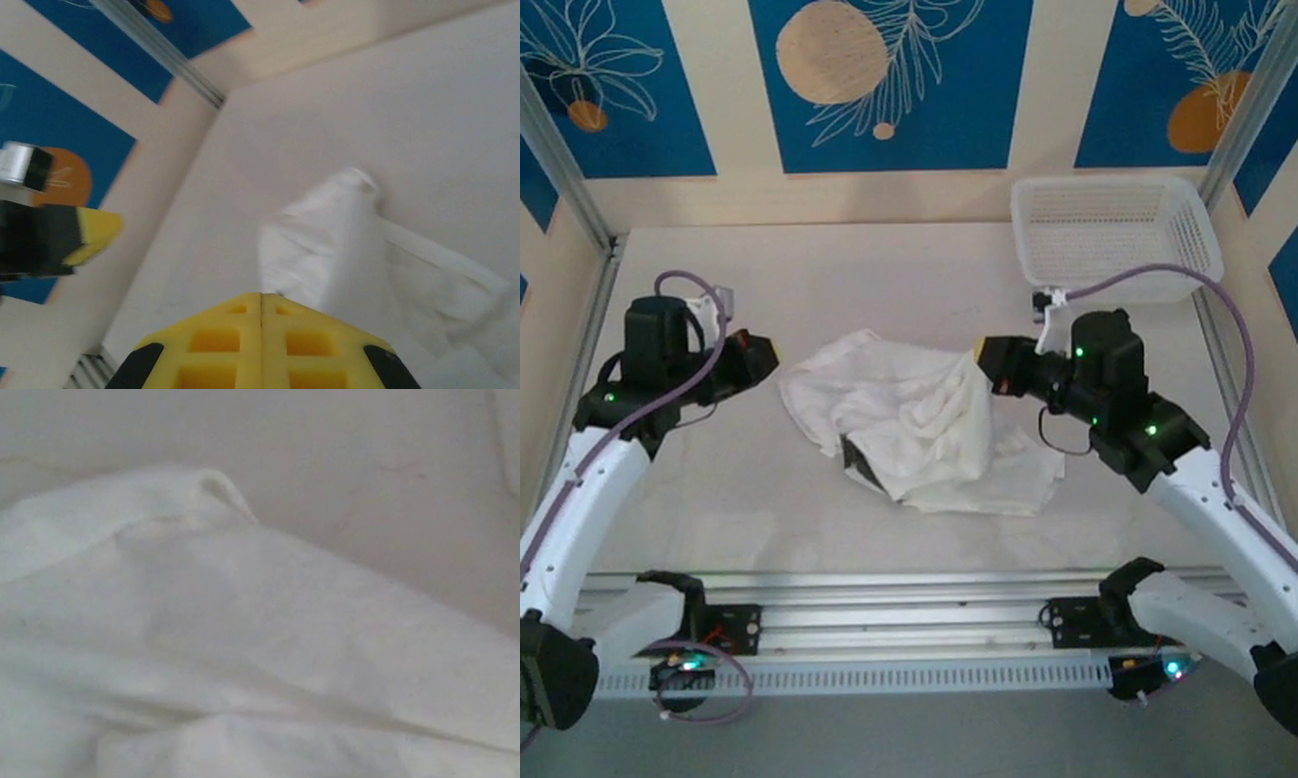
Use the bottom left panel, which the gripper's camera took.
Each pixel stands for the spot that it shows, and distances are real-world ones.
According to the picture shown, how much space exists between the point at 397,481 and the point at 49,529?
10.04 inches

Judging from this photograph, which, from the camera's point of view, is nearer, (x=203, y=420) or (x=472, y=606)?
(x=203, y=420)

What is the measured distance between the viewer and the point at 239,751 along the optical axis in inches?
11.94

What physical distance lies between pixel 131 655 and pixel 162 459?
4.64 inches

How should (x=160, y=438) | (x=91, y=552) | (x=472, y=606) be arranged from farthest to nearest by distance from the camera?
(x=472, y=606)
(x=160, y=438)
(x=91, y=552)

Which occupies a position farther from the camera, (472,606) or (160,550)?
(472,606)

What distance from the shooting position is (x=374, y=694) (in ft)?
0.988

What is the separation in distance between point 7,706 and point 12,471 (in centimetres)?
11.0

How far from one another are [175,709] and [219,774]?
0.120 feet

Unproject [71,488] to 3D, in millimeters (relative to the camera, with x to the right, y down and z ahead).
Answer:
(-88, -44, 347)

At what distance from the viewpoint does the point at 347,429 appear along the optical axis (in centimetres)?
47.7

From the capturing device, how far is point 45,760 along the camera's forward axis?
0.981 ft

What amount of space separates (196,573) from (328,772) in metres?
0.121

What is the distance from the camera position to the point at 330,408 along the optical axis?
0.473m

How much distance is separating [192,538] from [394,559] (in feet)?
0.534

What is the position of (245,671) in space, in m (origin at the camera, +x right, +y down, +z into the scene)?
(-0.006, 0.042, 0.324)

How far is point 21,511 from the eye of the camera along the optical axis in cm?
33.2

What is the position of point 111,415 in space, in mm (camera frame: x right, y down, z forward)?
(-74, -86, 376)

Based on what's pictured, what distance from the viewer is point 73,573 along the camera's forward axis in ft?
1.100

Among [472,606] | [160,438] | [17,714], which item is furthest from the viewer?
[472,606]

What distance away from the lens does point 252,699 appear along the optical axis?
0.315 meters

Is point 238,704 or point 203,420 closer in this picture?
point 238,704

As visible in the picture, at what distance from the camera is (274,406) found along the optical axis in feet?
1.460
